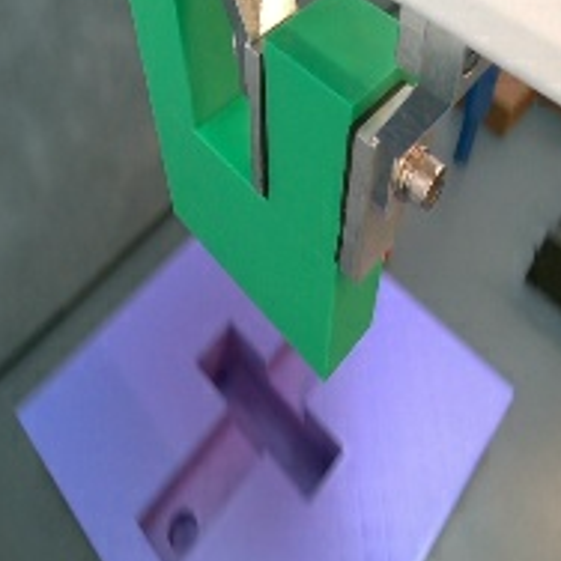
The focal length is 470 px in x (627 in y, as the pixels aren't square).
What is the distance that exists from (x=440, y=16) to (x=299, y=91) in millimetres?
55

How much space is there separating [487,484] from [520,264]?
163mm

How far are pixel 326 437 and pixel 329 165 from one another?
19.9 cm

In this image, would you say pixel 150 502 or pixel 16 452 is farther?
pixel 16 452

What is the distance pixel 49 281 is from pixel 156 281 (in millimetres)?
110

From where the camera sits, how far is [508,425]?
345mm

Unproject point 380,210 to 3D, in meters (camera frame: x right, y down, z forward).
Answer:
(0.027, -0.014, 0.128)

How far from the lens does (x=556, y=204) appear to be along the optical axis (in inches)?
17.44

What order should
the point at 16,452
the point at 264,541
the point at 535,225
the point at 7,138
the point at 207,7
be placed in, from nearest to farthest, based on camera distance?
the point at 207,7 < the point at 264,541 < the point at 16,452 < the point at 7,138 < the point at 535,225

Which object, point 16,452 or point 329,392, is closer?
point 329,392

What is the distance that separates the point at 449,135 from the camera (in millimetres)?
490

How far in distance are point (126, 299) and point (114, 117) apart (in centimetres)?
12.0

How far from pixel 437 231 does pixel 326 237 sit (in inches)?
12.53

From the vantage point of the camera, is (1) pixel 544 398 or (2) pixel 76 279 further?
(2) pixel 76 279

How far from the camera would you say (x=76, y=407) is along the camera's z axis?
30.2 centimetres

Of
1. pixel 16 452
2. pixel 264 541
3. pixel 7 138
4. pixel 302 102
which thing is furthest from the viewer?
pixel 7 138

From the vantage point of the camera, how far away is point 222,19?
165mm

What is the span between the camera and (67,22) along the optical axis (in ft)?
1.28

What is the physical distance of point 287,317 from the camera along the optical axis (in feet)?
0.61

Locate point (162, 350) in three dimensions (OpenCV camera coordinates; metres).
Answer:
(-0.080, 0.036, 0.319)

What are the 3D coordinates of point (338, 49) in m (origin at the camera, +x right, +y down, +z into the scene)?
(0.015, -0.045, 0.123)

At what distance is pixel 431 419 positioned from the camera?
0.29 metres

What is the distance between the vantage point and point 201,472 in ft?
0.99
